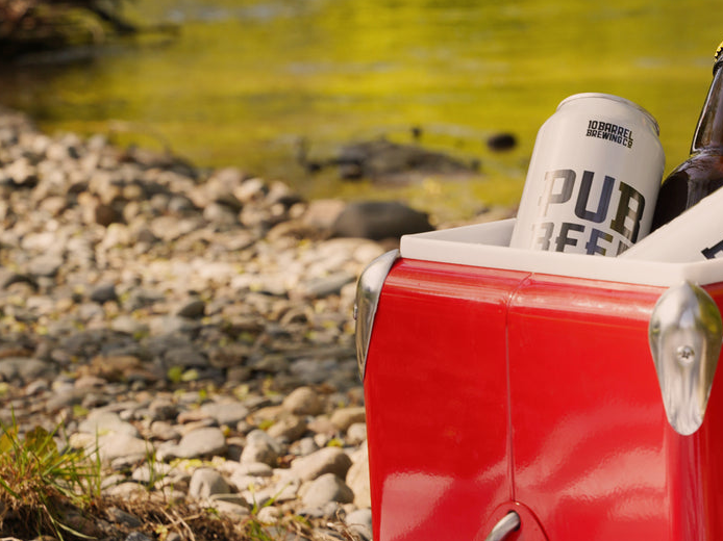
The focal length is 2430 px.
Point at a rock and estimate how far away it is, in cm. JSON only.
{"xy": [378, 222], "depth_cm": 317.2}
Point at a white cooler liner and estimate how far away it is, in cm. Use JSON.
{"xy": [720, 267], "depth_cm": 107.7}
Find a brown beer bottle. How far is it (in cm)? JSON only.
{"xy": [719, 129], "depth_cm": 119.3}
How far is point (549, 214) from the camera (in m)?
1.170
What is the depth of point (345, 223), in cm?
318.3
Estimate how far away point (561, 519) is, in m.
1.124
